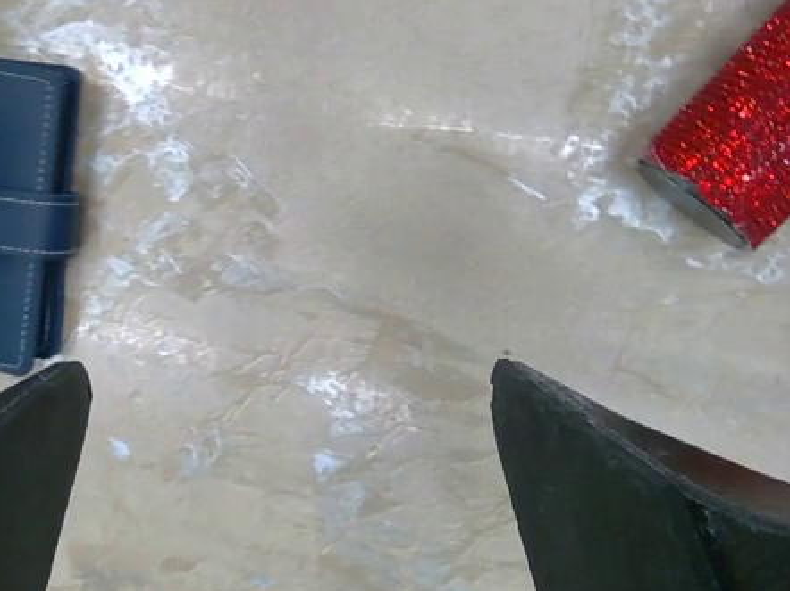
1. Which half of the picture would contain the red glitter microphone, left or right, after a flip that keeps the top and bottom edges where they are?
left
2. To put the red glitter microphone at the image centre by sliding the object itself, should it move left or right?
left
